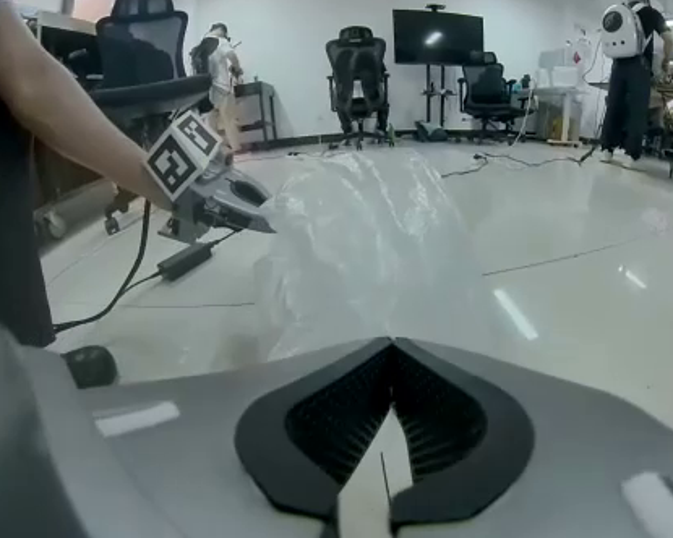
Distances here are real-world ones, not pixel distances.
distance from pixel (589,193) to pixel (510,174): 1.3 feet
pixel (341,33) compared to pixel (542,115), nearer: Pixel (341,33)
stand visible: Yes
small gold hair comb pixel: Small gold hair comb not found
